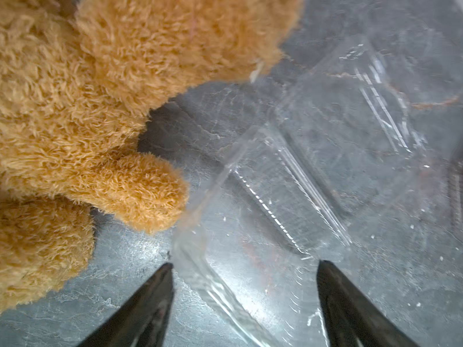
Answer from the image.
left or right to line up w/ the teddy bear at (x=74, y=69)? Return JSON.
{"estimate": "left"}

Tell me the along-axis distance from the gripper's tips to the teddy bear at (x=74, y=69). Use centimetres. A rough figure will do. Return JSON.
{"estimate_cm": 5}

